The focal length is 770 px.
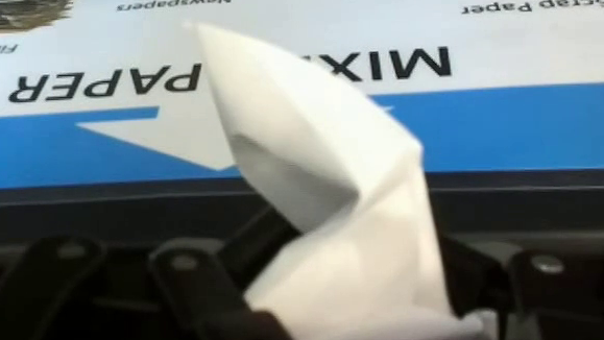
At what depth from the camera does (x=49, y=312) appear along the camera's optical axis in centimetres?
10.4

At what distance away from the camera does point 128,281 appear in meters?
0.126

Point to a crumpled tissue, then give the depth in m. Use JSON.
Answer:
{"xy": [364, 268], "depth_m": 0.138}

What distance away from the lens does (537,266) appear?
0.128 meters

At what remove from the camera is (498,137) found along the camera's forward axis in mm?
219

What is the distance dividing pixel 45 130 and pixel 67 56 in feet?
0.158

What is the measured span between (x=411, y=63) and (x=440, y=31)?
0.072 feet

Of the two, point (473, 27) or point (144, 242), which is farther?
point (473, 27)

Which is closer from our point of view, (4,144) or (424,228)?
(424,228)

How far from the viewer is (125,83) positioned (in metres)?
0.253

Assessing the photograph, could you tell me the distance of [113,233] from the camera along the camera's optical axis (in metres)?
0.198

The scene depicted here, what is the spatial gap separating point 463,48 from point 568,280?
0.144 meters

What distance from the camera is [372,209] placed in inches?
5.56

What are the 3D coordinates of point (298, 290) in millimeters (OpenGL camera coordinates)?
(-1, -20, -134)

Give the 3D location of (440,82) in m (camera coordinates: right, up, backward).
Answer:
(0.041, 0.027, -0.242)

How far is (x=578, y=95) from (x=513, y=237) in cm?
6.2

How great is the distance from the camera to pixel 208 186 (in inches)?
8.24

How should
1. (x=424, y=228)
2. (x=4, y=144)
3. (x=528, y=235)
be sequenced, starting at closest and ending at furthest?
(x=424, y=228) → (x=528, y=235) → (x=4, y=144)
